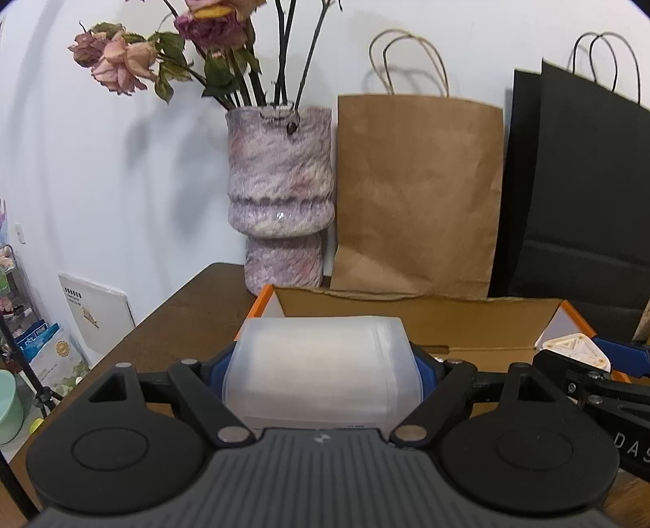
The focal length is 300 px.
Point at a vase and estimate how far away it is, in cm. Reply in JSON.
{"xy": [280, 195], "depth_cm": 31.2}
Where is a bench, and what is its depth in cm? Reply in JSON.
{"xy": [178, 324], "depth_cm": 34.4}
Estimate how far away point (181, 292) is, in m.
0.410
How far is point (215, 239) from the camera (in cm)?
51.9
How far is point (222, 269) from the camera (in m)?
0.476
